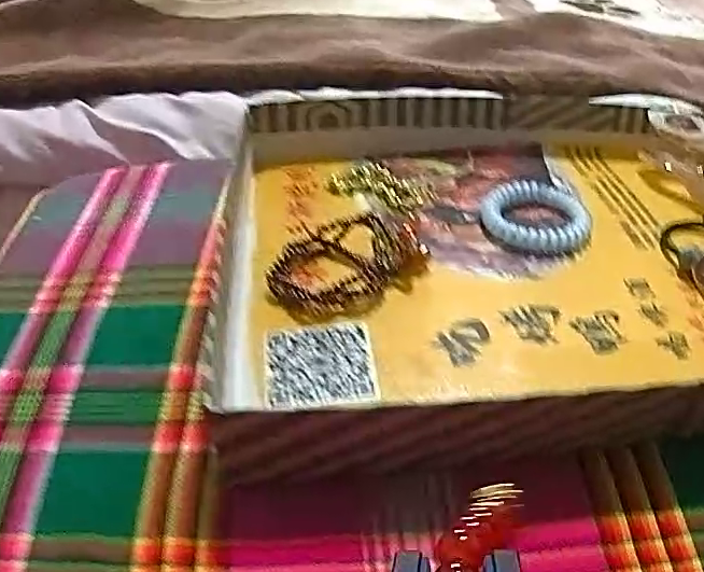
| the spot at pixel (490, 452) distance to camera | 19.6 centimetres |
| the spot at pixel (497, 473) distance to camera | 19.9 centimetres |
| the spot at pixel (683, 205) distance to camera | 33.7 centimetres |
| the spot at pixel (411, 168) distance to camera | 35.8 centimetres |
